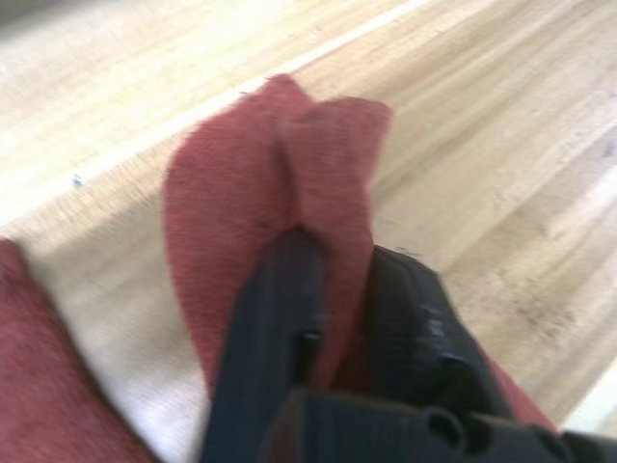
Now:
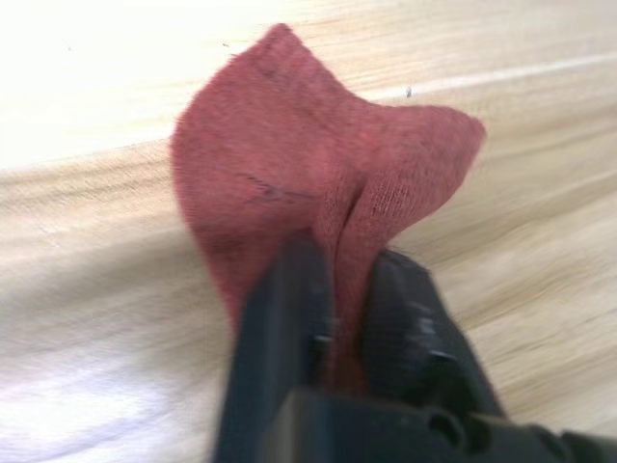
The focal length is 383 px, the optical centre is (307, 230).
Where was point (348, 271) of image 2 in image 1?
moved
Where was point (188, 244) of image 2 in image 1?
moved
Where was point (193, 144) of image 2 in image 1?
moved
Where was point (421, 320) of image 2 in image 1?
on the gripper
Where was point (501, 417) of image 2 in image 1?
on the gripper
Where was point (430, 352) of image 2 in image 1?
on the gripper
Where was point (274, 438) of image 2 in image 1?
on the gripper
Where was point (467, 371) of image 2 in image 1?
on the gripper
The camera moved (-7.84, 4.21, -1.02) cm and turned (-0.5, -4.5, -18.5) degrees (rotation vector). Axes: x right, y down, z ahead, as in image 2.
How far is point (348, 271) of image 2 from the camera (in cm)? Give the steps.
In image 1: it moved, so can't triangulate
Depth by eye ≈ 8.8 cm
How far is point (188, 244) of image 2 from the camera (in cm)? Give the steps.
In image 1: it moved, so can't triangulate
Depth by eye ≈ 9.7 cm
